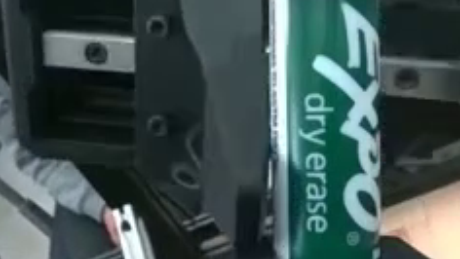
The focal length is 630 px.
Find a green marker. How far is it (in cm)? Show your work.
Location: (318, 185)
Edge pixels: (274, 146), (378, 145)
Apparent size = sqrt((378 - 274)**2 + (146 - 145)**2) = 104 px
True size ~ 1.5 cm
Depth = focal length * true size / apparent size = 630 * 1.5 / 104 = 9.1 cm
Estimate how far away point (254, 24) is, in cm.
13.3
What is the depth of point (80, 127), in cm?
18.3
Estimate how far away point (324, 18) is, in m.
0.089
